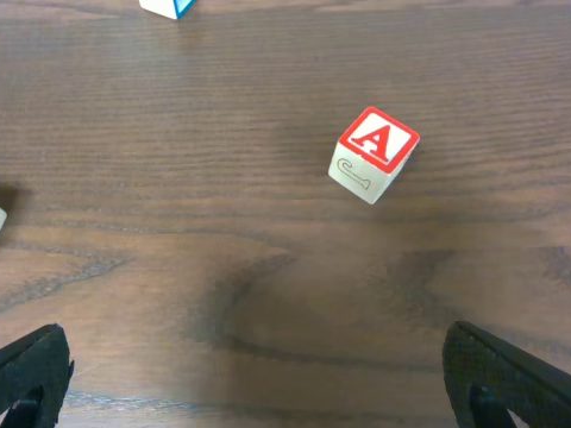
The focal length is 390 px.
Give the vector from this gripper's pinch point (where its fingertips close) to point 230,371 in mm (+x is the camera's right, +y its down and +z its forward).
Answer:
(-15, 34, 72)

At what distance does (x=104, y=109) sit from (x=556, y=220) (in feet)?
0.84

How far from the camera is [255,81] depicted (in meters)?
0.24

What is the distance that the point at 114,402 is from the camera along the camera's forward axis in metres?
0.16

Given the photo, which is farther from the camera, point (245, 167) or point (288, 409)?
point (245, 167)

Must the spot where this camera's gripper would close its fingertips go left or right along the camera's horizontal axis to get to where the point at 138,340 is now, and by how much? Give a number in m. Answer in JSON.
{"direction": "left", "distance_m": 0.057}

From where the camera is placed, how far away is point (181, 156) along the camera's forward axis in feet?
0.69

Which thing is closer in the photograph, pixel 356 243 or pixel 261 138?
pixel 356 243

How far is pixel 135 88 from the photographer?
23.1cm

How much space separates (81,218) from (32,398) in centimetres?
12.8

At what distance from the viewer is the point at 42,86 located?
0.23m

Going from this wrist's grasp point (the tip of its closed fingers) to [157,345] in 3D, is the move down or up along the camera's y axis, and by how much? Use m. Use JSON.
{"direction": "down", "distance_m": 0.024}

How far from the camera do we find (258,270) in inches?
7.36

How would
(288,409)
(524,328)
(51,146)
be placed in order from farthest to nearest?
(51,146)
(524,328)
(288,409)

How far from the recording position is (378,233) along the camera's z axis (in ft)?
0.66

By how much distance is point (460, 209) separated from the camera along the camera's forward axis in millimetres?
208

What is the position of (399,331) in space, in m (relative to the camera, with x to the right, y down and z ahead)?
(0.051, 0.053, 0.179)

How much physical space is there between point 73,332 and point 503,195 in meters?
0.23

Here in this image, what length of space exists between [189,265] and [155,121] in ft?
0.30

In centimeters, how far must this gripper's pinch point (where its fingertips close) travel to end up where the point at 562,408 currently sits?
6.0

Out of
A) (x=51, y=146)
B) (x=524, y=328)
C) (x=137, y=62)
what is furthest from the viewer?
(x=137, y=62)

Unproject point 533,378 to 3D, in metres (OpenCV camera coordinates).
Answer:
(0.042, 0.028, 0.070)

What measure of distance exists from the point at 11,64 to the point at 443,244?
0.928 feet

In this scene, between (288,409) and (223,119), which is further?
(223,119)

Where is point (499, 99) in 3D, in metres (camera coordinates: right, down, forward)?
(0.127, -0.069, 0.243)

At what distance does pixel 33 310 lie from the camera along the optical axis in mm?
170

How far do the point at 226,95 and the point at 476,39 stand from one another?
0.17 meters
